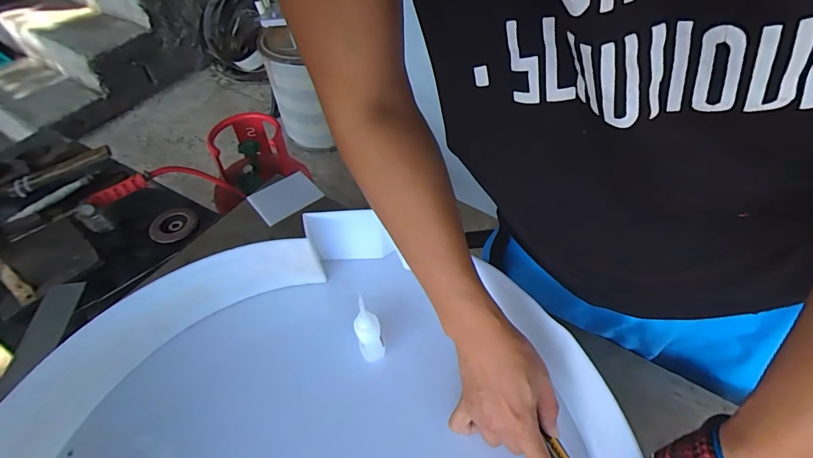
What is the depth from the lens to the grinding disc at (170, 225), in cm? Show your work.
Edges: (150, 239), (195, 211)
Physical span across the line of sight ≈ 11.3 cm
Span in the image = √((195 − 150)² + (239 − 211)²) = 53 px
Focal length ≈ 420 px
Depth = focal length × physical span / span in the image = 420 × 11.3 / 53 = 89.5 cm
